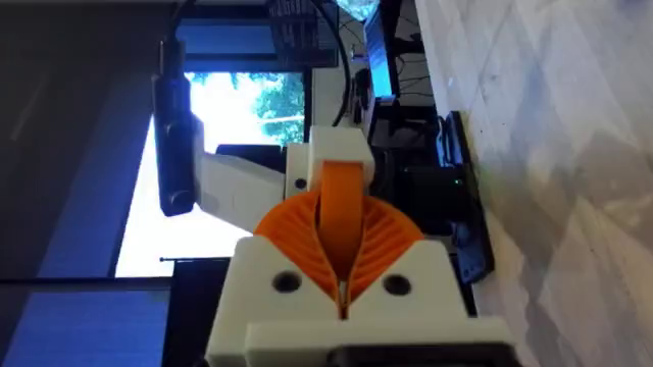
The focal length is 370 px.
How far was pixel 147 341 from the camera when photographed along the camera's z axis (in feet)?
7.565

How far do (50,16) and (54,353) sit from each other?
9.046ft

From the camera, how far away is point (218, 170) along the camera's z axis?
30.9cm

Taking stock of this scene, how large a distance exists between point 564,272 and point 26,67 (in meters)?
3.981

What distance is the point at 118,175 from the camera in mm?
2747

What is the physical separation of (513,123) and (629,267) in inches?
6.13

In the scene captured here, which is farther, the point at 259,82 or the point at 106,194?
the point at 259,82

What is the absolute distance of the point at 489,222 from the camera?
1.257 ft

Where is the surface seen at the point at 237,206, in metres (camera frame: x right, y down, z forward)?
(-0.078, 0.023, 0.310)

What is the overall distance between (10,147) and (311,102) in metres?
2.316

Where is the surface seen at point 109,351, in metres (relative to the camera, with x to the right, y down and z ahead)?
(-1.355, 1.062, 2.281)

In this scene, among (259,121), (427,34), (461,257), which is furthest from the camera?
(259,121)

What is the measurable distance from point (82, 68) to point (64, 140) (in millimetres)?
653

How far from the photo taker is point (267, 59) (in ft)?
10.946

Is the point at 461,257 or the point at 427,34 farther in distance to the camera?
the point at 427,34

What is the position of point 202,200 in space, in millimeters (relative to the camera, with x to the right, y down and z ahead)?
(-111, 19, 324)

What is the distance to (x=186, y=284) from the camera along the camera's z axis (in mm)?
2134

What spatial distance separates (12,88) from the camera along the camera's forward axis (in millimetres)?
2990

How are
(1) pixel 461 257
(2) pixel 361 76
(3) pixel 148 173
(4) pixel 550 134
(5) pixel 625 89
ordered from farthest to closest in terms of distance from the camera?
(3) pixel 148 173, (2) pixel 361 76, (1) pixel 461 257, (4) pixel 550 134, (5) pixel 625 89

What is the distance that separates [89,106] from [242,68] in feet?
4.115

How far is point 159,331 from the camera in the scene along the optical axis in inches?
91.62

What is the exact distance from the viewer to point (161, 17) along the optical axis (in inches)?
128.25

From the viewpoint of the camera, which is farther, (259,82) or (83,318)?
(259,82)
